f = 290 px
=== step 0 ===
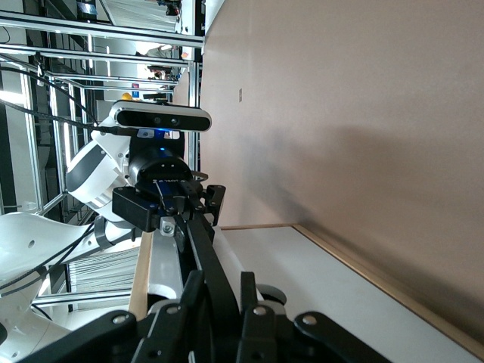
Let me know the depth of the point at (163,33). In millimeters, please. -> Around 1203 millimeters.
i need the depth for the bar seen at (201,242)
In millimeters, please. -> It's roughly 193 millimeters from the lens.
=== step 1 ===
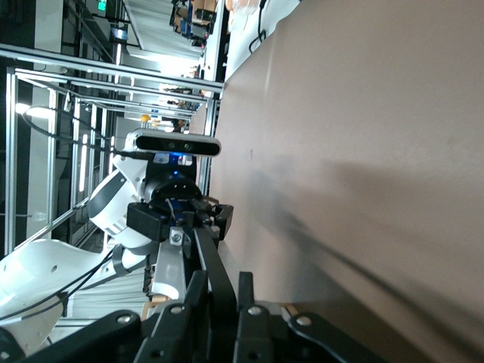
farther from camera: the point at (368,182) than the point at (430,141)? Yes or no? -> Yes.
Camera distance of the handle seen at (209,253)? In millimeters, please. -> Roughly 182 millimeters from the viewpoint.
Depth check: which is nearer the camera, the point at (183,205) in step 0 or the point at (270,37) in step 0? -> The point at (183,205) in step 0 is the nearer one.
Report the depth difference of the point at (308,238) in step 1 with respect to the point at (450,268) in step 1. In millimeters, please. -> The point at (308,238) in step 1 is 195 millimeters farther back.
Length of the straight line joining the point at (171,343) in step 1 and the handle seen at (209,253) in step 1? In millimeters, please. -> Looks like 90 millimeters.
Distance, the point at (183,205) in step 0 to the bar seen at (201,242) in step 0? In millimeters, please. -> Roughly 75 millimeters.
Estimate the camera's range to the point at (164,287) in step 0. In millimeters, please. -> Estimated at 193 millimeters.
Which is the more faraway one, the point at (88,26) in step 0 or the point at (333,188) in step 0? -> The point at (88,26) in step 0, it's more distant.
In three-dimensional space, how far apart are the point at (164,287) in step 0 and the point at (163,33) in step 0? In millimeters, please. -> I'd say 1254 millimeters.
